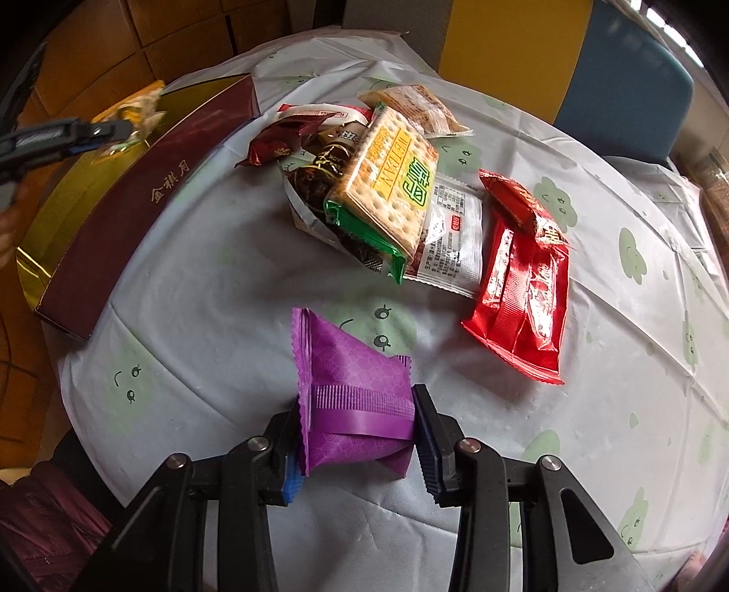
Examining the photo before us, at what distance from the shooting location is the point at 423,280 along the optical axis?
0.444 ft

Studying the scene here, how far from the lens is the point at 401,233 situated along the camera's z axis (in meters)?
0.119

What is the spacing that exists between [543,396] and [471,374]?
46mm

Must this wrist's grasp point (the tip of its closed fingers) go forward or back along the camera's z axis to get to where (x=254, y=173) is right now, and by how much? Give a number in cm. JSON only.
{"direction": "forward", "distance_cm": 4.9}

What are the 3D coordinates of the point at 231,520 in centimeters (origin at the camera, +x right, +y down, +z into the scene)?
(-3.1, 4.8, 4.8)

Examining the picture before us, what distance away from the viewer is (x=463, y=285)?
137 mm

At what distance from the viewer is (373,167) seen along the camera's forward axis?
0.114 meters

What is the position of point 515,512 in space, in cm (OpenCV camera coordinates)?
(7.6, 9.7, 10.0)

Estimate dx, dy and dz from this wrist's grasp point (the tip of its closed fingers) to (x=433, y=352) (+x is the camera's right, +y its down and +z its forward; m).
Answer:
(0.033, -0.020, 0.003)

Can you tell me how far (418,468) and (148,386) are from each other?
0.148 m

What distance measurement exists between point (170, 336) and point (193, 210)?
0.098 m

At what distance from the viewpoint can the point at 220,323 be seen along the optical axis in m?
0.135

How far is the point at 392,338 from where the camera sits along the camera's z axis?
13.4 centimetres

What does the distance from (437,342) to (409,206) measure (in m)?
0.067

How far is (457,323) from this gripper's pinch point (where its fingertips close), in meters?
0.059

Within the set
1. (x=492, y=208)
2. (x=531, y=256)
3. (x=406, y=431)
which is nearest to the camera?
(x=406, y=431)

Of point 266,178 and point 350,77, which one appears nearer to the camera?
point 266,178

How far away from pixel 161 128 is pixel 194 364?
0.368 meters

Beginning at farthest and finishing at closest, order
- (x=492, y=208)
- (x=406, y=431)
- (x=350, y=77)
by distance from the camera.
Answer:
(x=350, y=77)
(x=492, y=208)
(x=406, y=431)

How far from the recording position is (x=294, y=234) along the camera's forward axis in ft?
0.510

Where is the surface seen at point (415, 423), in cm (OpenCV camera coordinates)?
(1.9, 3.9, 9.7)

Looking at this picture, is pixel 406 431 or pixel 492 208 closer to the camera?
pixel 406 431

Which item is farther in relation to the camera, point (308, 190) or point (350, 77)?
point (350, 77)

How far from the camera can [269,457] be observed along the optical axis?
0.075m

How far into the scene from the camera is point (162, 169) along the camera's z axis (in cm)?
14.6

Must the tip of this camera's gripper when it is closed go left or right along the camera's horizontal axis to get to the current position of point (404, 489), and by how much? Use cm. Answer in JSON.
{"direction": "right", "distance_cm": 1.8}

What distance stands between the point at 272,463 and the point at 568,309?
0.179 m
